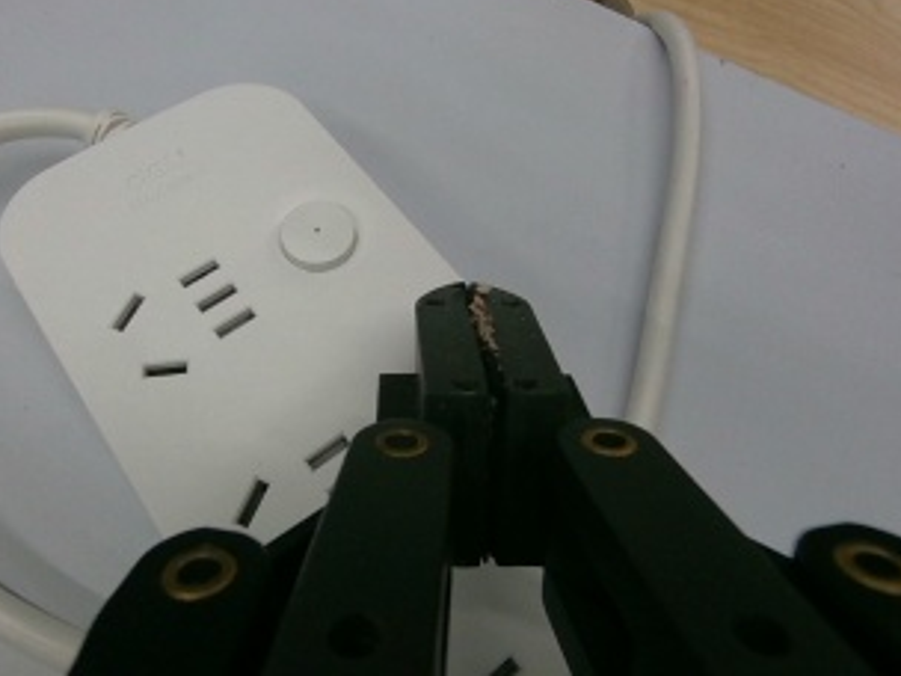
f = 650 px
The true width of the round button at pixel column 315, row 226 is 1.4 centimeters.
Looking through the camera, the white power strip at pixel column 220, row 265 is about 12.0 centimeters away.
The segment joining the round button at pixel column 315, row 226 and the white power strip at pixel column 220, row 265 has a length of 1.9 centimeters.
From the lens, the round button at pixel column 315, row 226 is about 12.1 centimeters away.
